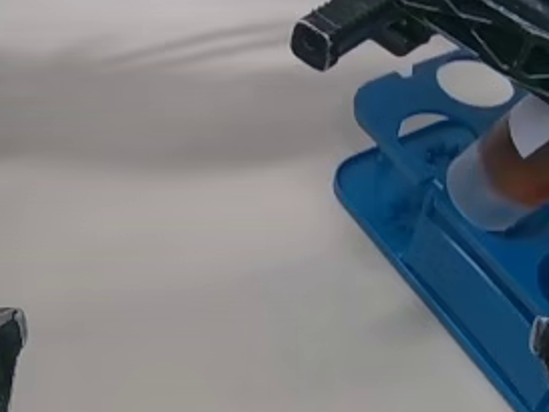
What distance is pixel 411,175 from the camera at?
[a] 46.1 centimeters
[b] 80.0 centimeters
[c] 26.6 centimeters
[c]
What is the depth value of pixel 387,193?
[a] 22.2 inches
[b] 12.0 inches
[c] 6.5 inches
[b]
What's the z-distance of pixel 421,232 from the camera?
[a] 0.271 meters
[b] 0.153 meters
[a]
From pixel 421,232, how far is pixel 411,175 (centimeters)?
2.0 centimeters
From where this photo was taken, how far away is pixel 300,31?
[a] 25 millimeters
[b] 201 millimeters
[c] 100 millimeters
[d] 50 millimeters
[b]
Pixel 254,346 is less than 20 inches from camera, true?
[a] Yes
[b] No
[a]
